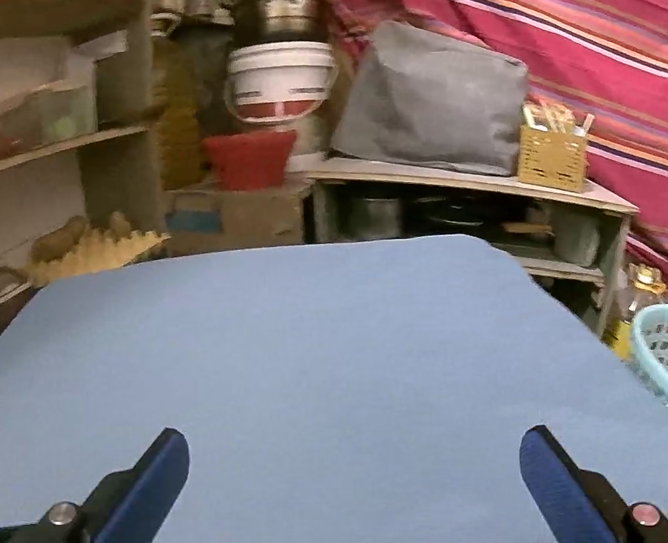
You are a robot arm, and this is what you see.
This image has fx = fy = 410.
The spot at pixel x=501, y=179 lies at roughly 87 centimeters from the camera.
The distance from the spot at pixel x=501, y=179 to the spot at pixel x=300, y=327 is 68 centimeters.
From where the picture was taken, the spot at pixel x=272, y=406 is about 31 centimeters away.
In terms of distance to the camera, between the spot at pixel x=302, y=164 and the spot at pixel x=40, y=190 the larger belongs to the spot at pixel x=302, y=164.
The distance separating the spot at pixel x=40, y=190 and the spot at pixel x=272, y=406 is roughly 88 centimeters.
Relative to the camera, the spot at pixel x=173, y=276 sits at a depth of 54 centimeters.
